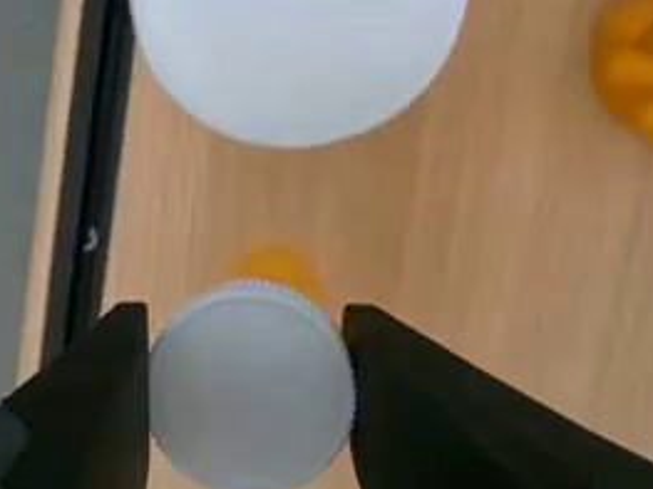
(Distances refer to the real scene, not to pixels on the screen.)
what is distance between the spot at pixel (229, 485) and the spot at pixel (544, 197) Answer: Measured point to point, the spot at pixel (229, 485) and the spot at pixel (544, 197) are 10.0 centimetres apart.
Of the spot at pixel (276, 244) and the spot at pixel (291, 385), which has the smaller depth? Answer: Measured from the camera, the closer of the spot at pixel (276, 244) and the spot at pixel (291, 385) is the spot at pixel (291, 385).
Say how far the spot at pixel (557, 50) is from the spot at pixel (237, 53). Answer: The 3D distance between the spot at pixel (557, 50) and the spot at pixel (237, 53) comes to 8.8 centimetres.
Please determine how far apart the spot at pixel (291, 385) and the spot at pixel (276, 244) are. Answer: The actual distance between the spot at pixel (291, 385) and the spot at pixel (276, 244) is close to 7.6 centimetres.
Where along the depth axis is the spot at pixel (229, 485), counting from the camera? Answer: The spot at pixel (229, 485) lies at roughly 10.4 centimetres from the camera.
